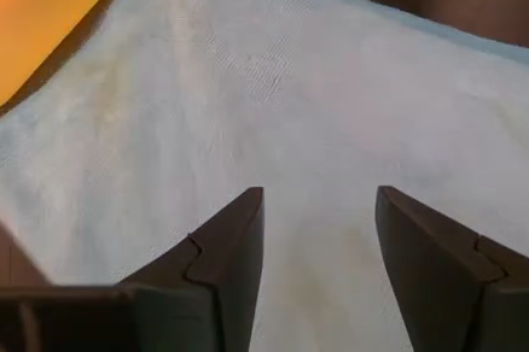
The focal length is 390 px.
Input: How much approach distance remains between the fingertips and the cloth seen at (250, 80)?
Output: 11.6 cm
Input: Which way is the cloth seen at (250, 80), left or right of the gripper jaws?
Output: Left
